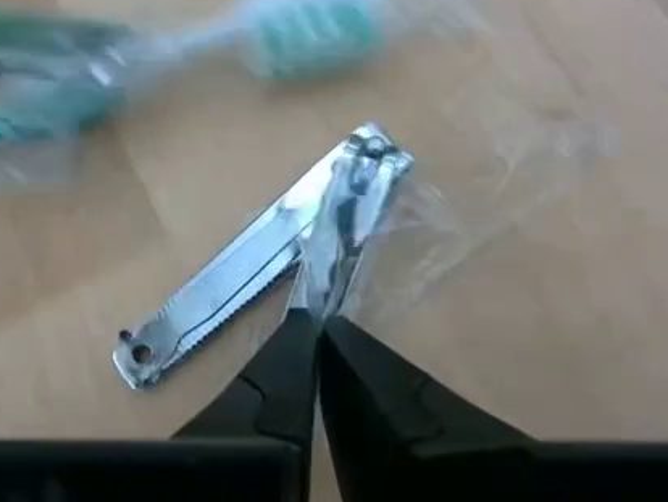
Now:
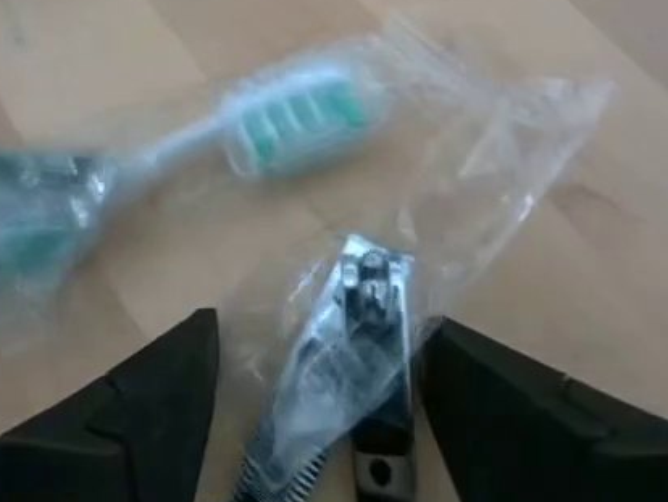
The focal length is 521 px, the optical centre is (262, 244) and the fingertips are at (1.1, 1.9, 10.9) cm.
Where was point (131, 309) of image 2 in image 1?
[143, 177]
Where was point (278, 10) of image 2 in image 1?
out of view
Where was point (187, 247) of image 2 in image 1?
[199, 132]
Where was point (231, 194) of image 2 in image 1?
[242, 91]
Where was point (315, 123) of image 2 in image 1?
[328, 31]
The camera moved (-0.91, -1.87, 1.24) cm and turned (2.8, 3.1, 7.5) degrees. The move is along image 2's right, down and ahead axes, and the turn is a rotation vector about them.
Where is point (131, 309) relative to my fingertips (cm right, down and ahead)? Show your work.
Match in image 1: (143, 177)
Lens distortion: small
Corrected for the turn = (143, 177) rotated by (-2.8, -3.1, -7.5) degrees = (107, 220)
Disparity in y = 220 − 309 = -89 px
Pixels from centre = 220 − 244 = -24 px
Depth = (focal length × move down − pixels from centre × move ahead) ÷ disparity = (521 × (-1.87) − (-24) × 1.24) ÷ (-89) = (-974.27 − (-29.76)) ÷ (-89) = -944.51 ÷ (-89) = 10.6 cm
Right of the camera = (x − centre x) × depth ÷ focal length = (131 − 262) × 10.6 ÷ 521 = -2.7 cm
Down from the camera = (y − centre y) × depth ÷ focal length = (309 − 244) × 10.6 ÷ 521 = 1.3 cm
Offset = (right, down, depth) − fingertips = (-2.7, 1.3, 10.6) − (1.1, 1.9, 10.9) = (-3.8, -0.6, -0.3) cm
Between the fingers? maybe
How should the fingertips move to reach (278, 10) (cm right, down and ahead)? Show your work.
Match in image 1: out of view, so can't triangulate
Estimated depth ≈ 12.2 cm
Right of the camera = (x − centre x) × depth ÷ focal length = (278 − 262) × 12.2 ÷ 521 = 0.4 cm
Down from the camera = (y − centre y) × depth ÷ focal length = (10 − 244) × 12.2 ÷ 521 = -5.5 cm
Offset = (right, down, depth) − fingertips = (0.4, -5.5, 12.2) − (1.1, 1.9, 10.9) = (-0.7, -7.4, 1.3) cm
Between the fingers? no
